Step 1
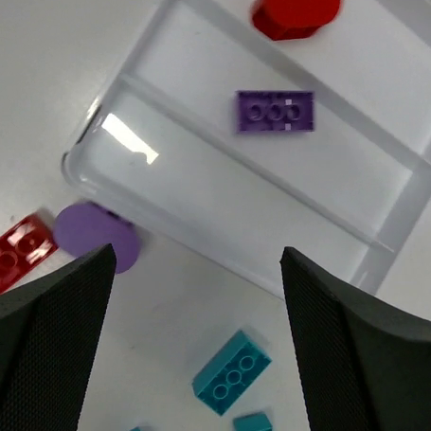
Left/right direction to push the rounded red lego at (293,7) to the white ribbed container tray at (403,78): right.
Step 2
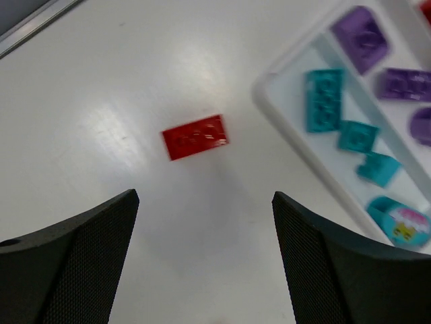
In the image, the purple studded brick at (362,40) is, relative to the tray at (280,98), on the right.
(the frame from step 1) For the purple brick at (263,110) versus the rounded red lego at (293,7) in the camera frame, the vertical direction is down.
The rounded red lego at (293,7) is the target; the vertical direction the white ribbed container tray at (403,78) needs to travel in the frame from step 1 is up.
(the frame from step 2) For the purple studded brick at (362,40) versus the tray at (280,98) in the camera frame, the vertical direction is up.
